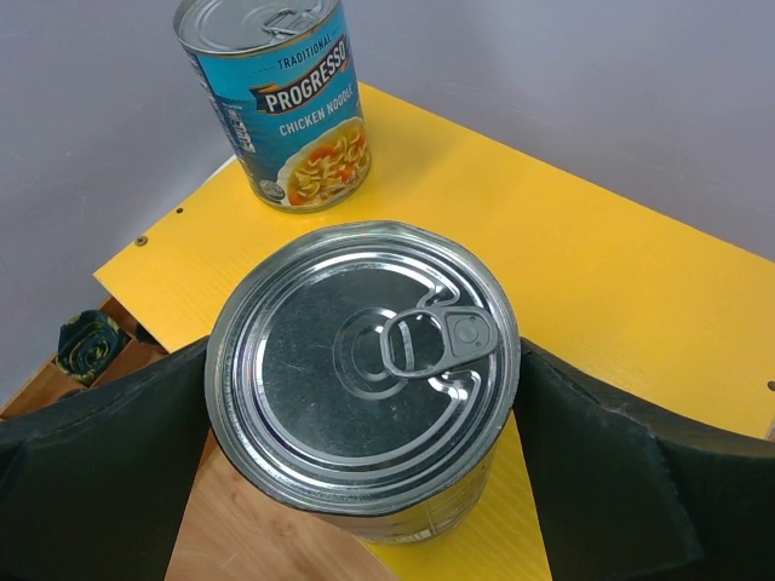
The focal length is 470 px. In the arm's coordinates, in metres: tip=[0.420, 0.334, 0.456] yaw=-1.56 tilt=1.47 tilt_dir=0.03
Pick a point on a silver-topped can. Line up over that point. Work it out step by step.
Silver-topped can: pixel (363, 381)
Going straight down, the gripper lands at: (363, 349)
Error right in the image ≈ 0.004 m
Error up in the image ≈ -0.020 m
Image right, in the arm's axes = (cos(yaw), sin(yaw)) = (cos(-1.56), sin(-1.56)) = (0.011, -1.000)
Image up, in the arm's axes = (-sin(yaw), cos(yaw)) = (1.000, 0.011)
Move = error right × image right + error up × image up = 0.004 × (0.011, -1.000) + (-0.020) × (1.000, 0.011) = (-0.020, -0.004) m
New position = tip + move = (0.420, 0.334) + (-0.020, -0.004) = (0.400, 0.330) m
Length of the move = √((-0.020)² + (-0.004)²) = 0.02040 m
Already lined up (within 0.02 m)? 0.02040 ≥ 0.02, so no
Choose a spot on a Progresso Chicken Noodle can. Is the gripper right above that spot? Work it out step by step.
Progresso Chicken Noodle can: pixel (285, 103)
Going straight down, the gripper lands at: (363, 349)
Error right in the image ≈ -0.044 m
Error up in the image ≈ 0.140 m
Image right, in the arm's axes = (cos(yaw), sin(yaw)) = (cos(-1.56), sin(-1.56)) = (0.011, -1.000)
Image up, in the arm's axes = (-sin(yaw), cos(yaw)) = (1.000, 0.011)
Move = error right × image right + error up × image up = -0.044 × (0.011, -1.000) + 0.140 × (1.000, 0.011) = (0.140, 0.046) m
New position = tip + move = (0.420, 0.334) + (0.140, 0.046) = (0.560, 0.380) m
Length of the move = √(0.140² + 0.046²) = 0.147 m
Lined up (within 0.02 m)? 0.147 ≥ 0.02, so no
